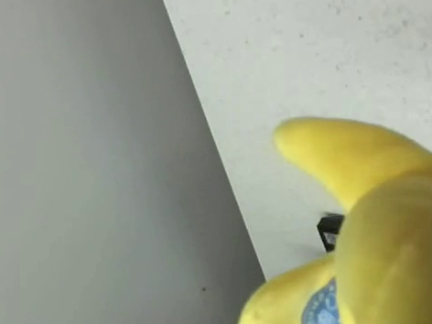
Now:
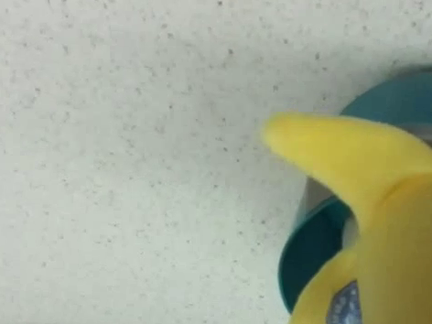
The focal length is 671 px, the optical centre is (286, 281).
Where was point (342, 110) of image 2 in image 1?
out of view
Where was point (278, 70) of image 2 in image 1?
out of view
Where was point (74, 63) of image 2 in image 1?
out of view
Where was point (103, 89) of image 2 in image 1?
out of view
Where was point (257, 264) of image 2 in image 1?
out of view
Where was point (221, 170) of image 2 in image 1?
out of view
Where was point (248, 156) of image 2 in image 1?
out of view
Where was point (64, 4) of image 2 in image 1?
out of view
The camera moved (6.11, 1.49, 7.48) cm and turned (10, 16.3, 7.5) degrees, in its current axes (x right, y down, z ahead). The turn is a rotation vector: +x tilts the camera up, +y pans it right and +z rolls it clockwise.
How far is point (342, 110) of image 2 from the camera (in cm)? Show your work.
Same point in image 1: out of view, so can't triangulate
Estimated depth ≈ 29.8 cm
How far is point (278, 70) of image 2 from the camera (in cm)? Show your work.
Same point in image 1: out of view, so can't triangulate
Estimated depth ≈ 29.2 cm
